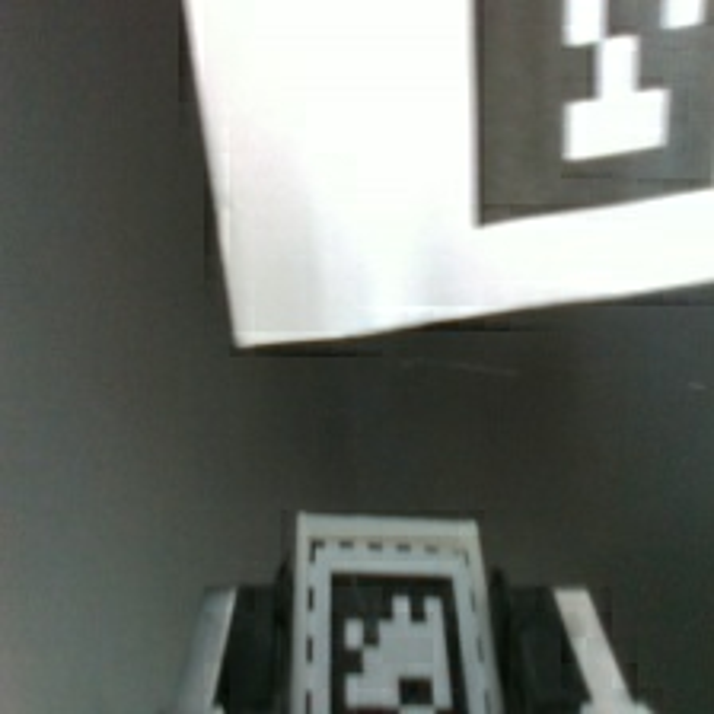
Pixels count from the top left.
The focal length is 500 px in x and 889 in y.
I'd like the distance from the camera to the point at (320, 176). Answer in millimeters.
101
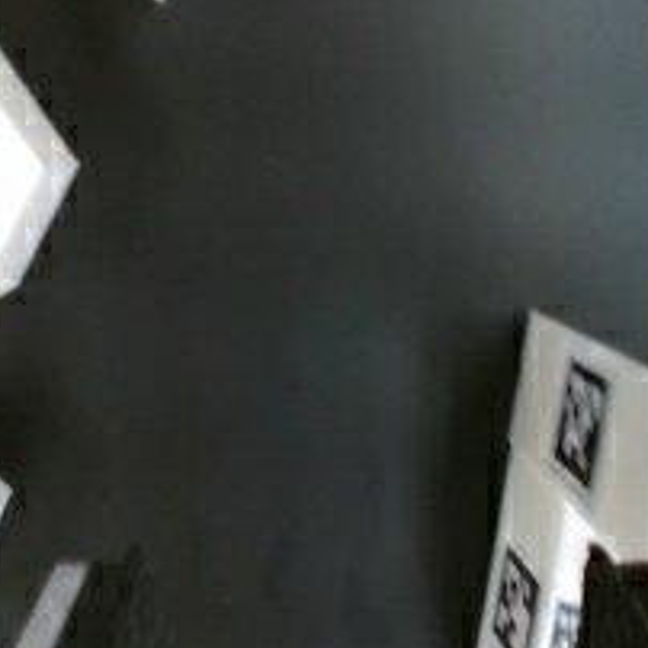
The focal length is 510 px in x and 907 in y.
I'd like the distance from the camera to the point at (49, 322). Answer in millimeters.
173
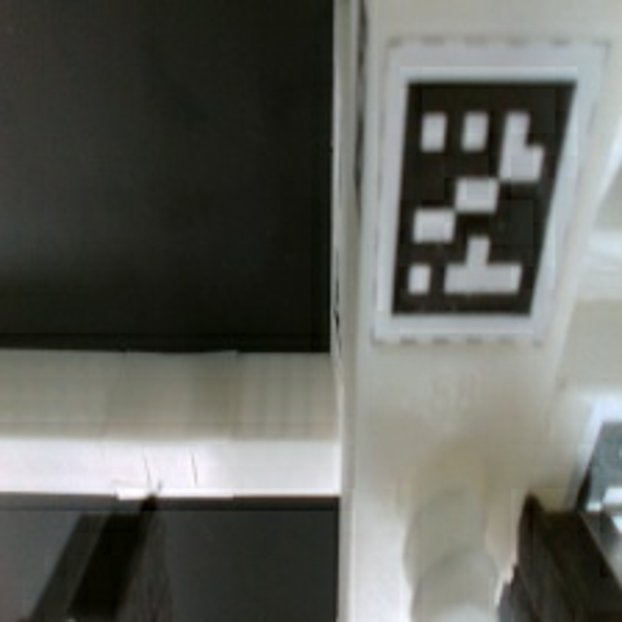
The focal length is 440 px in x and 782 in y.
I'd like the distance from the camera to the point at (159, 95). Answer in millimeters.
159
